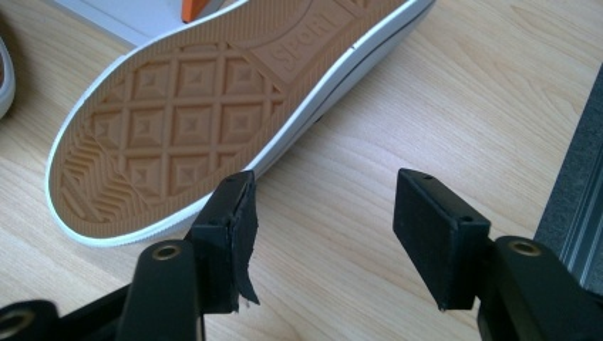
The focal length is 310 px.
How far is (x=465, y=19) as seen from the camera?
23.6 cm

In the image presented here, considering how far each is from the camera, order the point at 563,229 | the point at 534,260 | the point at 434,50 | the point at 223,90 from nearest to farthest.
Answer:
the point at 534,260 → the point at 223,90 → the point at 434,50 → the point at 563,229

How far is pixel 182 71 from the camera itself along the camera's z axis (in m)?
0.152

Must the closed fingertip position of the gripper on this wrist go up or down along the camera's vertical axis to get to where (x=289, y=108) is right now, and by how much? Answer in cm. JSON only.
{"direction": "up", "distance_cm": 3.5}

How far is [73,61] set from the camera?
8.24 inches

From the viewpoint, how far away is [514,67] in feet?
0.751

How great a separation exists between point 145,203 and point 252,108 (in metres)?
0.068

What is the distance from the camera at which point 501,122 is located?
0.218 m

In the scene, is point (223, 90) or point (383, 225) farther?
point (383, 225)

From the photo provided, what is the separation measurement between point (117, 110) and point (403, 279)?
186 mm

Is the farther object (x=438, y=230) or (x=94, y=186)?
(x=94, y=186)

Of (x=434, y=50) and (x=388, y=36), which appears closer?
(x=388, y=36)

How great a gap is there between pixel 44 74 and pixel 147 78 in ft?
0.364

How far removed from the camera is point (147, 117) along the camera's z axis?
15.0 cm

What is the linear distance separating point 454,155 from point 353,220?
3.31 inches

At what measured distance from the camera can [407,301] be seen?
0.186m

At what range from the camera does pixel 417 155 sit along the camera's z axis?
8.20 inches

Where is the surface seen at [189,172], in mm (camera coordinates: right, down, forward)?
(-52, 1, 143)

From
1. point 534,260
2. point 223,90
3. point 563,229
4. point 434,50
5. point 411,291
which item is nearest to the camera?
point 534,260

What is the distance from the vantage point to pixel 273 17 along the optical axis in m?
0.153

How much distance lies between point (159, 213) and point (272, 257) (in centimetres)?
7.3

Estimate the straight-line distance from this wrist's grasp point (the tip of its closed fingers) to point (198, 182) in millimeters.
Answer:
63

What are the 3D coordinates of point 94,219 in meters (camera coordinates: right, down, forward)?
(-0.103, 0.025, 0.153)

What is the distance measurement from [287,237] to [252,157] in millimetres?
71

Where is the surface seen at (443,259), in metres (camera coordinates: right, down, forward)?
(0.034, 0.021, 0.074)

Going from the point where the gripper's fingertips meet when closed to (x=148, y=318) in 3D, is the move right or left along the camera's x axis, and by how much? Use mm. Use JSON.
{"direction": "left", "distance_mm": 34}

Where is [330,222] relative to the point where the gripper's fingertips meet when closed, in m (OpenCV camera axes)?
(0.010, 0.026, 0.082)
